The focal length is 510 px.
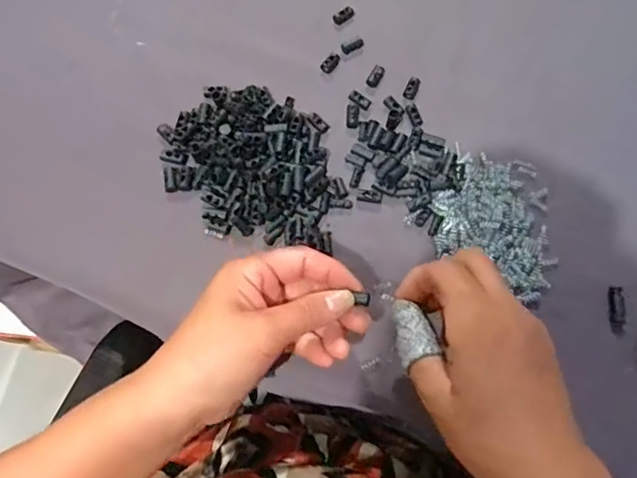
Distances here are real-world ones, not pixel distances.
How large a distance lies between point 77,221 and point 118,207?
58 mm

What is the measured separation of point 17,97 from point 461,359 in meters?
0.558

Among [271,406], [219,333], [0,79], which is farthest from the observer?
[0,79]

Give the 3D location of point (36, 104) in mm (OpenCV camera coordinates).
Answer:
(-322, -154, 591)

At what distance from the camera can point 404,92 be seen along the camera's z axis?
1.369ft

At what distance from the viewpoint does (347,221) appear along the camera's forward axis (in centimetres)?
38.2

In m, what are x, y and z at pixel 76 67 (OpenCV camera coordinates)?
(-0.282, -0.201, 0.598)

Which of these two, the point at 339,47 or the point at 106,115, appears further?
the point at 106,115

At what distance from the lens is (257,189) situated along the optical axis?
0.382 meters

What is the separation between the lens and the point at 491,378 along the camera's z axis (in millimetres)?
246

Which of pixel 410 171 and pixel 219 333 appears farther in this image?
pixel 410 171

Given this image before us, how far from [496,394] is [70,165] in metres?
0.586

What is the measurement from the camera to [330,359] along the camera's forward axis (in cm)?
31.8

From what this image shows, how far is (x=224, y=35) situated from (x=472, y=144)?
0.770 feet

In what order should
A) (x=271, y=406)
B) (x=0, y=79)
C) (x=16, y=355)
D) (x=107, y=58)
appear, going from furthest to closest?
(x=16, y=355), (x=107, y=58), (x=0, y=79), (x=271, y=406)

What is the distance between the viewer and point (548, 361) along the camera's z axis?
26.5 centimetres

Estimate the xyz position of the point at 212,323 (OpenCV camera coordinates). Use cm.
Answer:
(-5.8, 4.6, 28.6)

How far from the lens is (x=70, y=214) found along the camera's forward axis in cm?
65.6

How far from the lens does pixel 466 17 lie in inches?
18.00

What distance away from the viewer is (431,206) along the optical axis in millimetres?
381

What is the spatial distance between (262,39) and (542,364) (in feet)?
1.100

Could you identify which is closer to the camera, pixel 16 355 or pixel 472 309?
pixel 472 309

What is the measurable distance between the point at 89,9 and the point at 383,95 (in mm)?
381
